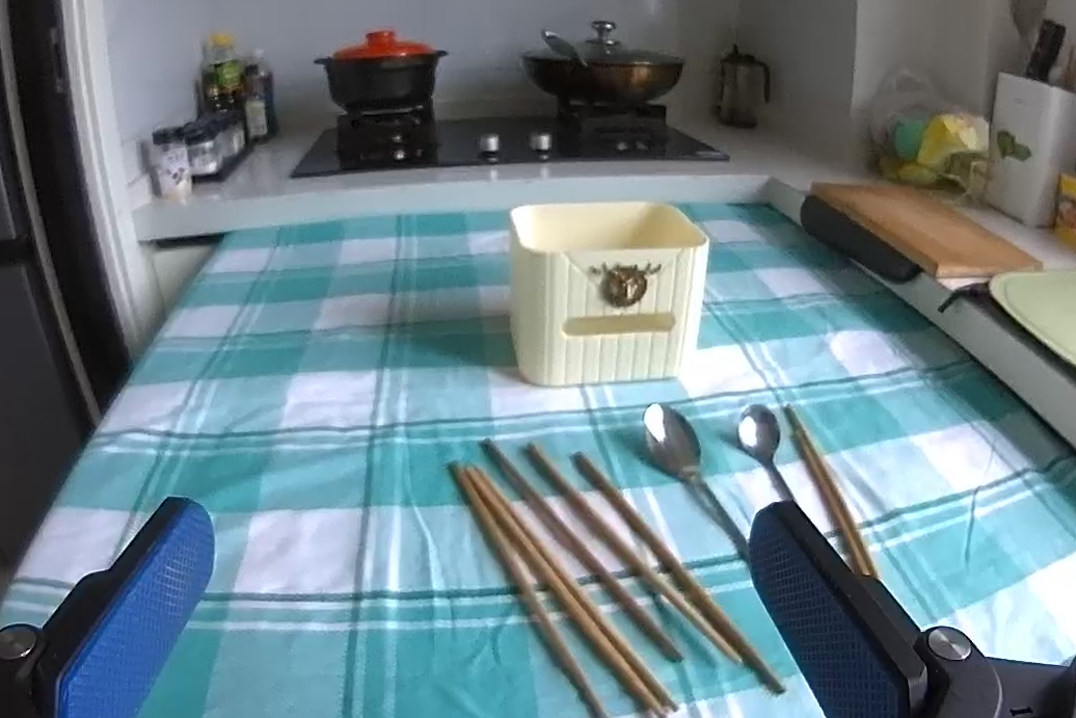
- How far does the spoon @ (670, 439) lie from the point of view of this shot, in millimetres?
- 458mm.
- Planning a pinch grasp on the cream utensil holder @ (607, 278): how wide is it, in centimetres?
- 16.5cm.
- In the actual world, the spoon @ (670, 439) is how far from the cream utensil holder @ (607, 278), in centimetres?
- 13.7cm.
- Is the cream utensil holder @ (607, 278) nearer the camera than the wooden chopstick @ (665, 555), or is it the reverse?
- The wooden chopstick.
